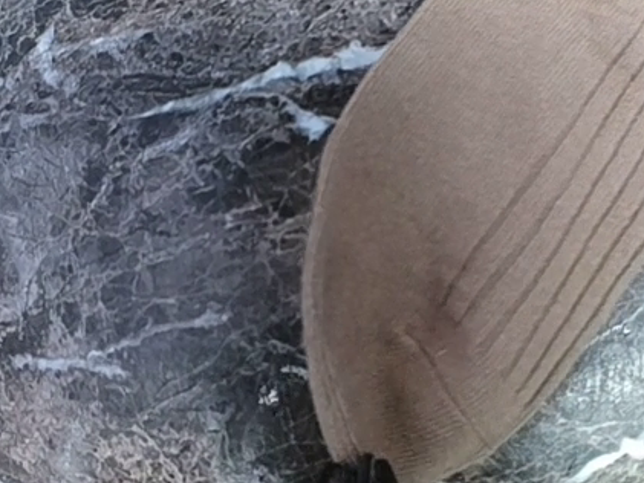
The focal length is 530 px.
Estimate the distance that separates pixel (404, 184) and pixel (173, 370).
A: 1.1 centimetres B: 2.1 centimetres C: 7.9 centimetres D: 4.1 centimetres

C

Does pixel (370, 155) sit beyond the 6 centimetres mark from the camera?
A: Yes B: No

A

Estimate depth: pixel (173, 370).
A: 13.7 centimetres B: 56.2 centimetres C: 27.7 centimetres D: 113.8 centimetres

A

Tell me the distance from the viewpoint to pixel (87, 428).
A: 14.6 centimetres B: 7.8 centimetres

A

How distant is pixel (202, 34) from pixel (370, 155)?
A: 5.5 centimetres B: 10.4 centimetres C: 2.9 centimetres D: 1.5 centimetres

A

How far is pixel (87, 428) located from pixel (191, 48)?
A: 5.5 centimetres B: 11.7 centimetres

B

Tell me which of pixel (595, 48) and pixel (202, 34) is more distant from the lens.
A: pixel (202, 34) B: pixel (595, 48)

A

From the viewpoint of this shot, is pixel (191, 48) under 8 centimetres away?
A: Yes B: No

B

